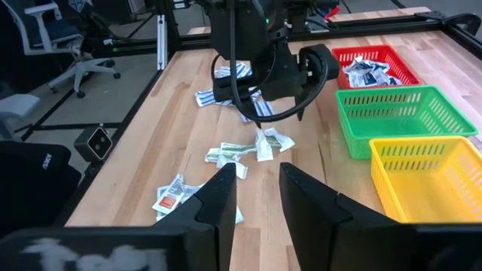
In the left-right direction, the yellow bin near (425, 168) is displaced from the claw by 0.236 meters right.
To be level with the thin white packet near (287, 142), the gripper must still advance 0.276 meters.
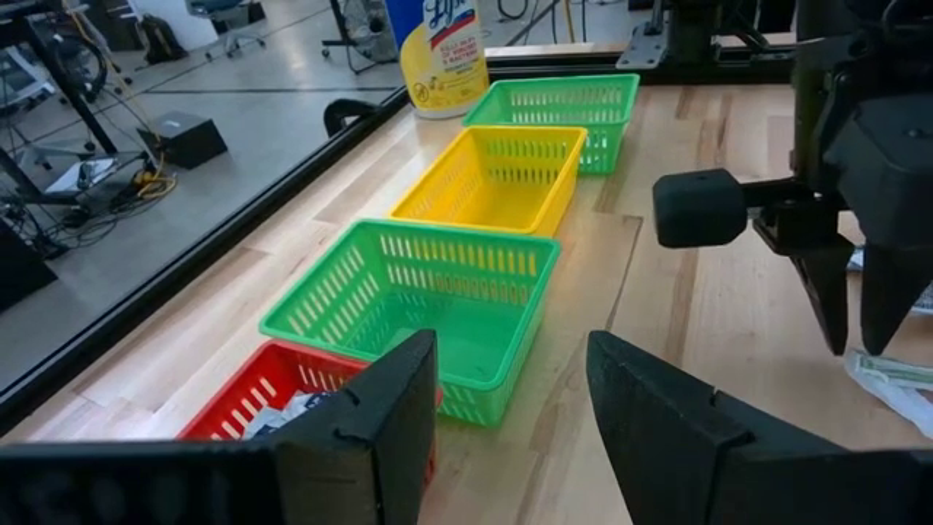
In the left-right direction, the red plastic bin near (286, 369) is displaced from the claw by 0.113 meters left.
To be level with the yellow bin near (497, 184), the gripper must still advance 0.349 meters.
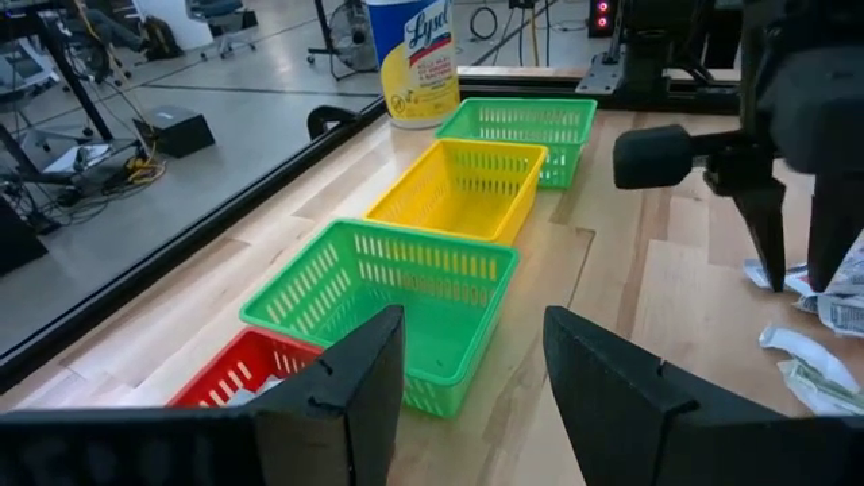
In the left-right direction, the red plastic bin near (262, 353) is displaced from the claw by 0.115 meters left.
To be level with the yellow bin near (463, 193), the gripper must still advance 0.346 meters.
